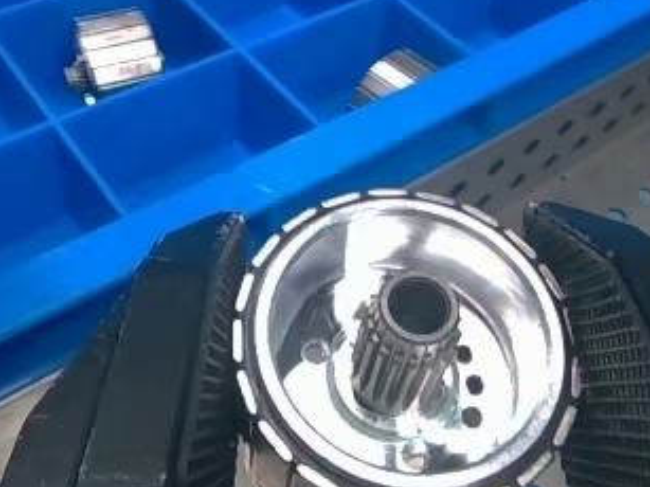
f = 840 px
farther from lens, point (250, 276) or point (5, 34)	Point (5, 34).
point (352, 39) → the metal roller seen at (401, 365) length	20.3 cm.
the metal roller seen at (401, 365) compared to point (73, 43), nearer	The metal roller seen at (401, 365).
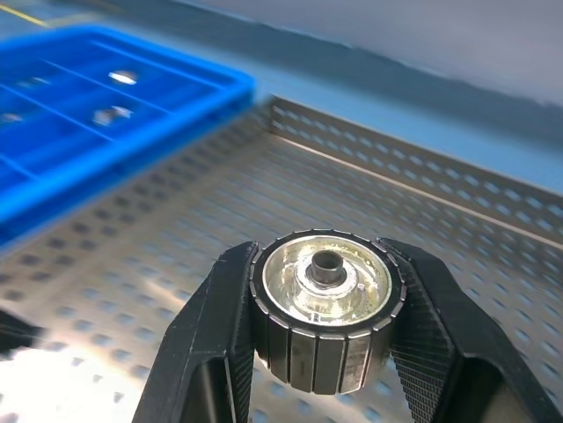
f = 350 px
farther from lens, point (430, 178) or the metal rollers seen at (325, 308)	Point (430, 178).
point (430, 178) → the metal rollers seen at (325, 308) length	28.8 cm.
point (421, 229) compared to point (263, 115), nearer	Point (421, 229).
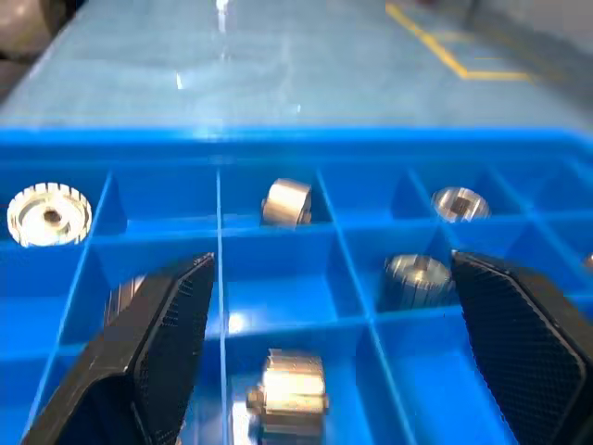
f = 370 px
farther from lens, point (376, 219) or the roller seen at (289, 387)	Point (376, 219).
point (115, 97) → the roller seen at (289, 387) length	32.4 cm.
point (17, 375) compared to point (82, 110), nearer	Point (17, 375).
